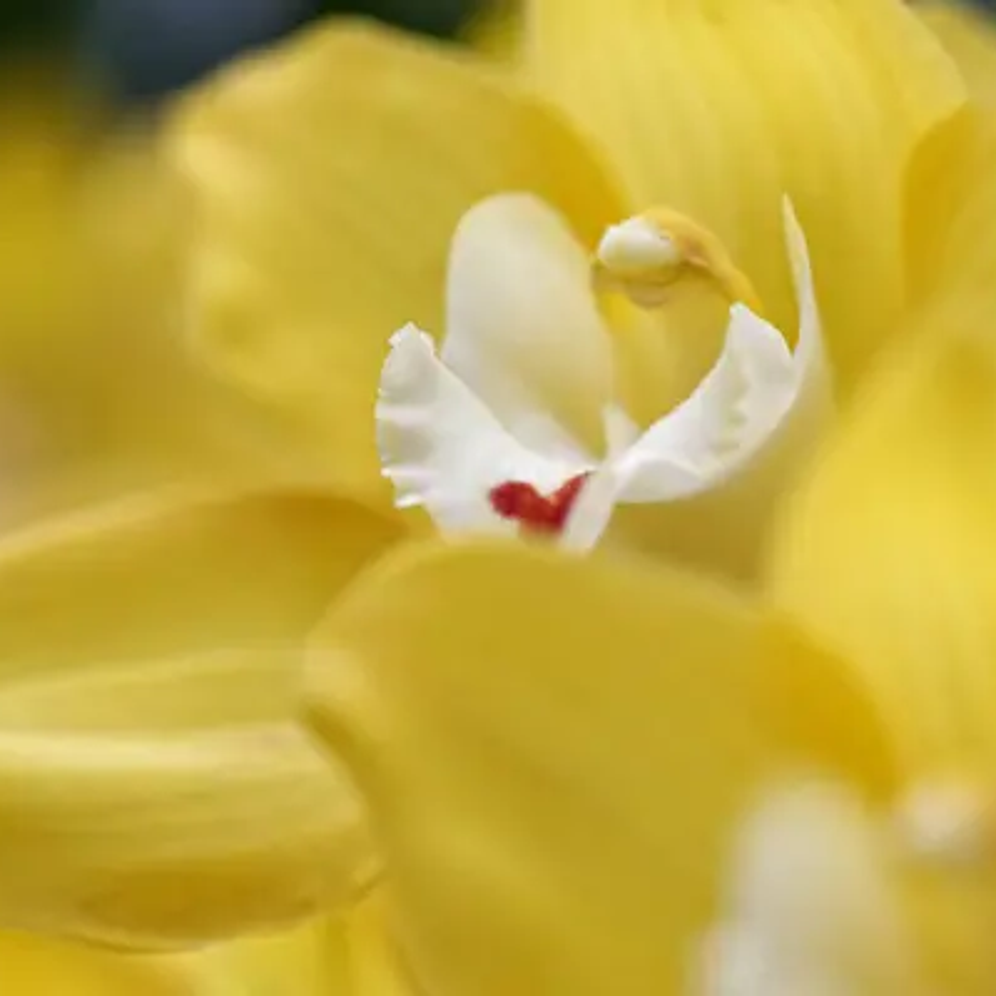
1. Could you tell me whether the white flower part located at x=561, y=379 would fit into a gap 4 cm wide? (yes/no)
Yes
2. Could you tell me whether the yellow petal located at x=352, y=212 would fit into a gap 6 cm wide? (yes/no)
Yes
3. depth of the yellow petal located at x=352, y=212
24.8 cm
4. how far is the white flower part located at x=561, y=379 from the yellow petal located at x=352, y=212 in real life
2.0 cm
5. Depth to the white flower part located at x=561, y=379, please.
23.7 cm
